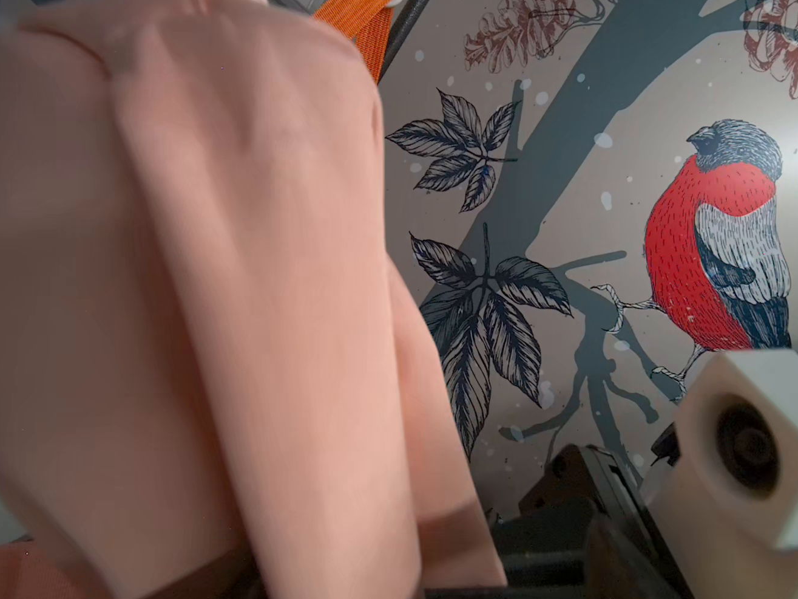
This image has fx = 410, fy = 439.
### Gripper needs to face the strap at pixel (357, 10). What's the shift across and up/down, in mm?
66mm left / 134mm up

### Measured only along the gripper's pointing direction, how far away from the fingertips is the strap at pixel (357, 10), in mm?
322mm

